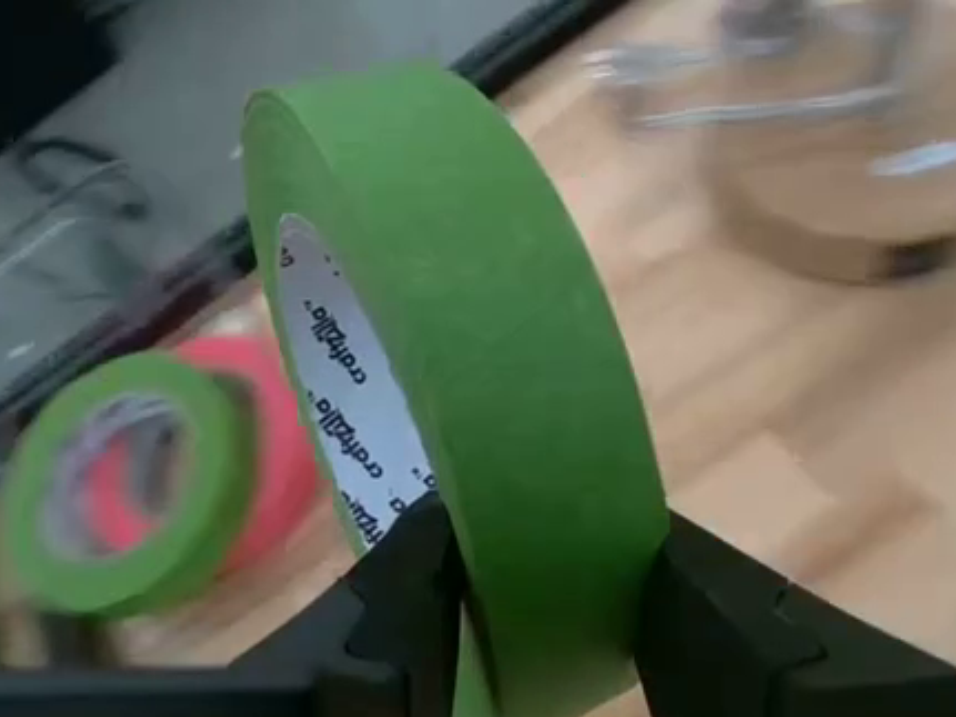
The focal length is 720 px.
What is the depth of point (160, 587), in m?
0.30
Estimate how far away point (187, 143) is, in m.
1.73
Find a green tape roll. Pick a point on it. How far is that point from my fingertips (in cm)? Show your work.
Where the fingertips would meet: at (547, 532), depth ≈ 11.0 cm
Green tape roll: at (453, 342), depth ≈ 8.1 cm
Forward = object depth - fingertip depth = 8.1 - 11.0 = -2.9 cm
Right of the fingertips ≈ -1.3 cm
Down from the fingertips ≈ -2.6 cm
Straight-line distance = √(forward² + right² + down²) = √((-2.9)² + (-1.3)² + (-2.6)²) = 4.1 cm
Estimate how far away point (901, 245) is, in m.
0.30
